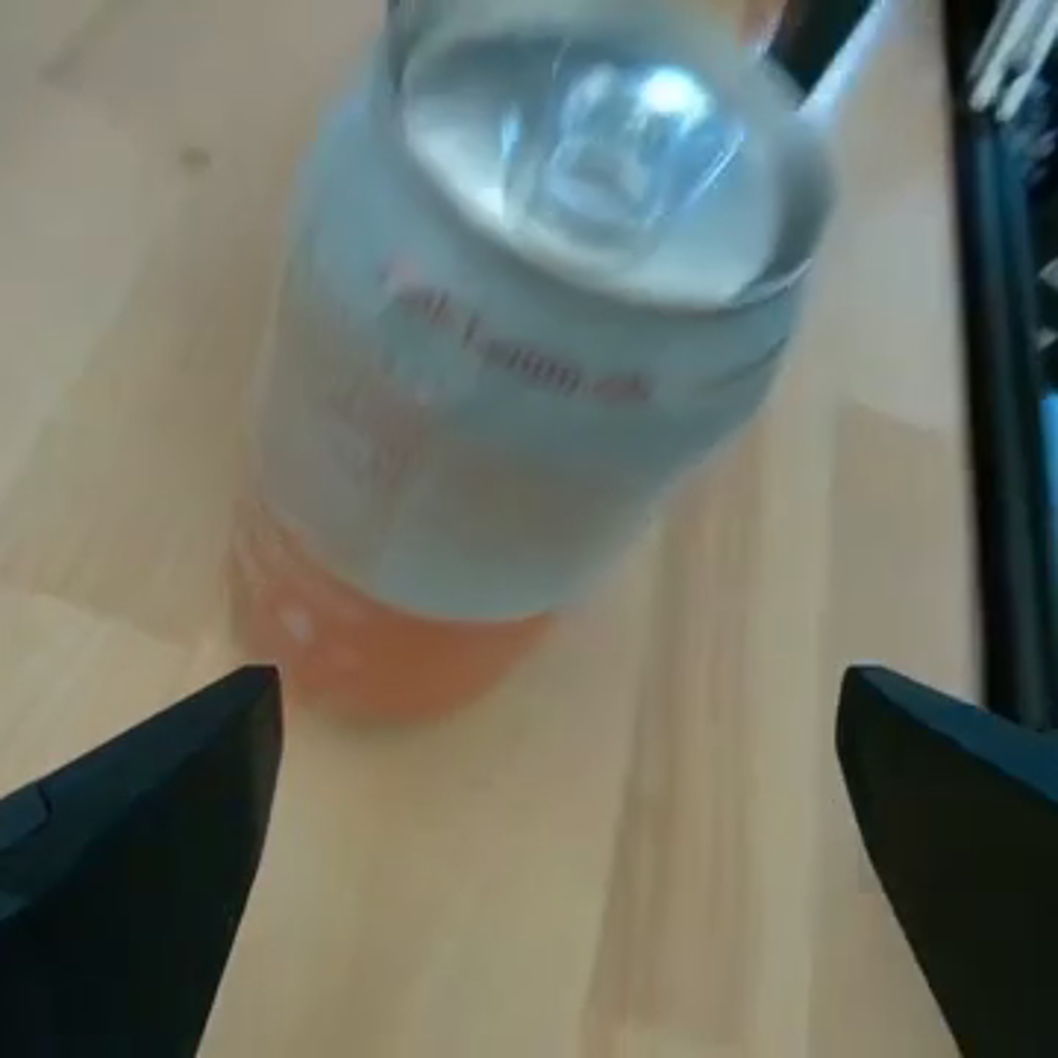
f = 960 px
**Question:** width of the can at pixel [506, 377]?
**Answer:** 0.059 m wide.

